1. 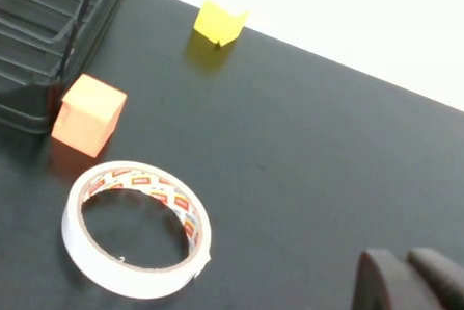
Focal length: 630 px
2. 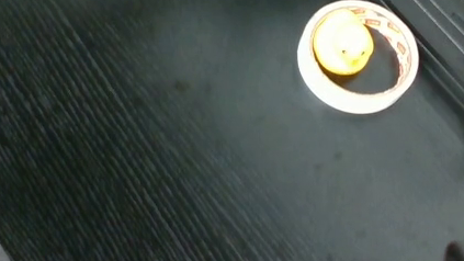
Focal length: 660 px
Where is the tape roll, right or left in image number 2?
right
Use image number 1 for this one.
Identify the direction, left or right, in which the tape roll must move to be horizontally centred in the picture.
right
